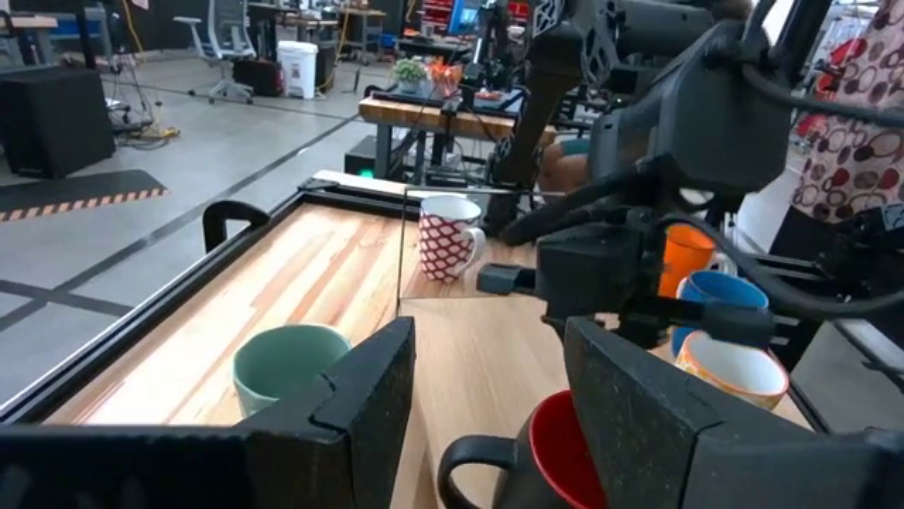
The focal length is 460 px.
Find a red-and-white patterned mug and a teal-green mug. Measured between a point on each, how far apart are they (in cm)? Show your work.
Red-and-white patterned mug: pixel (454, 239), depth ≈ 62.2 cm
Teal-green mug: pixel (280, 361), depth ≈ 38.3 cm
Offset across the image ≈ 18.3 cm
Depth offset = 62.2 - 38.3 = 23.9 cm
Distance = sqrt(offset across the image^2 + depth offset^2) = sqrt(18.3^2 + 23.9^2) = 30.1 cm
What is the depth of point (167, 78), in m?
5.391
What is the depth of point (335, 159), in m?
3.916
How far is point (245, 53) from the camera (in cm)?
514.9
